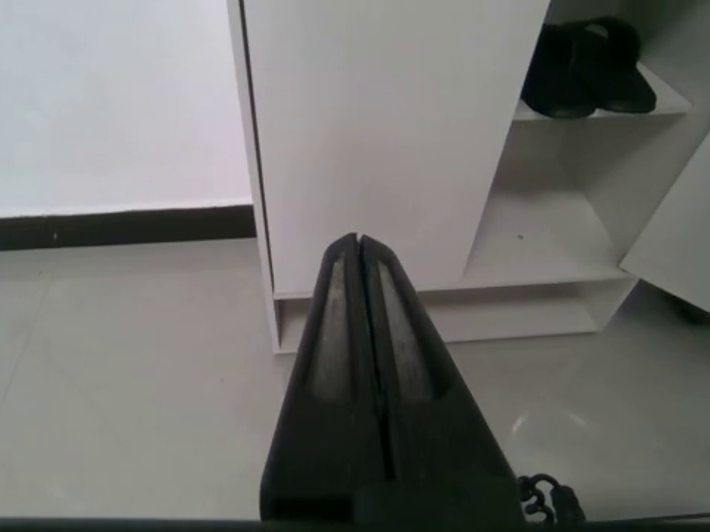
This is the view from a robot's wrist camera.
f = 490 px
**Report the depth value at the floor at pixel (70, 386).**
~61.0 centimetres

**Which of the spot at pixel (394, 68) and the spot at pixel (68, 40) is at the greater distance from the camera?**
the spot at pixel (68, 40)

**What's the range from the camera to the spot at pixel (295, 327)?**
~67.8 centimetres

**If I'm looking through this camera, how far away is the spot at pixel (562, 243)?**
~65.9 centimetres

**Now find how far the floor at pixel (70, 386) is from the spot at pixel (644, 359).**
~80.1 centimetres

